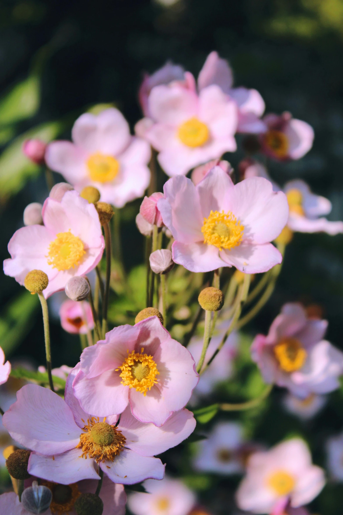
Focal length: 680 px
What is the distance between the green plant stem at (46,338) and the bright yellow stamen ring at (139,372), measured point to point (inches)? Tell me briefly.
They're about 1.7 inches apart.
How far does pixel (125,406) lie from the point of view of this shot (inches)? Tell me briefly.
Depth: 11.3 inches.
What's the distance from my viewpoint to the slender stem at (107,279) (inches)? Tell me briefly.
The depth is 12.4 inches.
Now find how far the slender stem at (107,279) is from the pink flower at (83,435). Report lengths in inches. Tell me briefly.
Best guess: 2.8 inches.
